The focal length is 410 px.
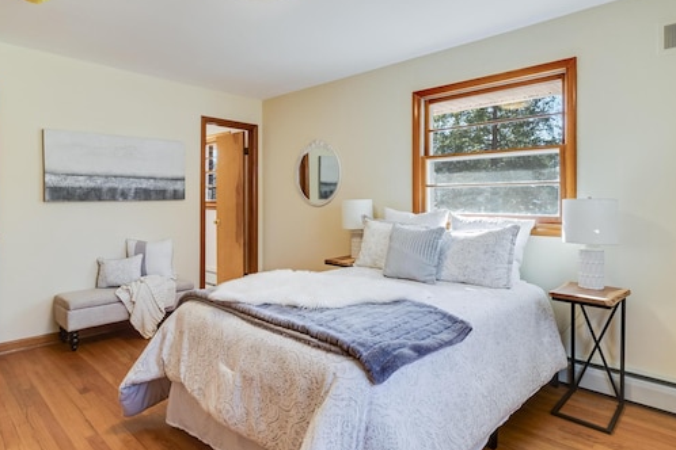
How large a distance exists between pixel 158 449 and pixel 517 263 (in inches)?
93.7

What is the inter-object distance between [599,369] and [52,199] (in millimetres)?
4360

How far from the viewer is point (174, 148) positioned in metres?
4.28

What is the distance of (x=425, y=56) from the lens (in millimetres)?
3506

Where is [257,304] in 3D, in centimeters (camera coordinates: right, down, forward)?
(-39, 38, 200)

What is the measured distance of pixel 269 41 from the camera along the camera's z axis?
10.4 feet

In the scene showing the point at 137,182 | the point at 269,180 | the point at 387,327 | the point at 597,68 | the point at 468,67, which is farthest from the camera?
the point at 269,180

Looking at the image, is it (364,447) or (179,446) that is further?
(179,446)

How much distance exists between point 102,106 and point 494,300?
3722 mm

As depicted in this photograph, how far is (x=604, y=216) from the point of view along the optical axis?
7.79 ft

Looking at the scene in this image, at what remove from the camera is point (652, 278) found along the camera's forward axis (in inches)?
99.8

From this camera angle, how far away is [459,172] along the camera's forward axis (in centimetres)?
343

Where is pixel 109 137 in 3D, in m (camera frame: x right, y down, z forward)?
(-2.14, -0.82, 3.80)

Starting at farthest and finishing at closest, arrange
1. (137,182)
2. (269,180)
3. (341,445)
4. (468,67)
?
(269,180), (137,182), (468,67), (341,445)

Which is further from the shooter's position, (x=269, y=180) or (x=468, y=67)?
(x=269, y=180)

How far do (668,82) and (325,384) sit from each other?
263 cm

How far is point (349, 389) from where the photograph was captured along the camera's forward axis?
137cm

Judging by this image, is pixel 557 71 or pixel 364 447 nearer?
pixel 364 447

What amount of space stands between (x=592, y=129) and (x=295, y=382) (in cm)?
247

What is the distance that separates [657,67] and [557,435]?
86.8 inches

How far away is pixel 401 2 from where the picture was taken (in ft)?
8.38

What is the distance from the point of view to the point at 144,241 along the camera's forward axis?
13.1 ft

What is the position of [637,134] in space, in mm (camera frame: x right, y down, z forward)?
(1836, -558, 2538)
